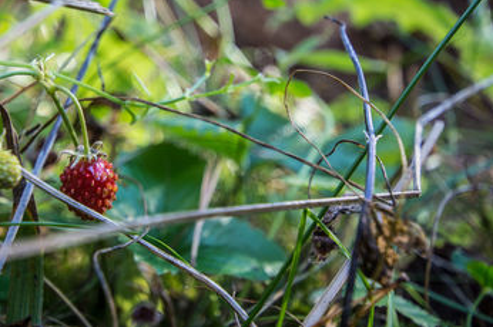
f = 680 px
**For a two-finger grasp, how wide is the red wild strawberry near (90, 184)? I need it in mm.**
Best guess: 12 millimeters.

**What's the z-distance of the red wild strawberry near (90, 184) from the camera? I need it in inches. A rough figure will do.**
The red wild strawberry near (90, 184) sits about 6 inches away.

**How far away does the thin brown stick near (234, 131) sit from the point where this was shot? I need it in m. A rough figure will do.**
0.15 meters, roughly.

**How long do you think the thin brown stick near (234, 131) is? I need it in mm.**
around 66 millimeters

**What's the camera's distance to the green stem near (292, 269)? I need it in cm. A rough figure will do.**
Depth: 14 centimeters.

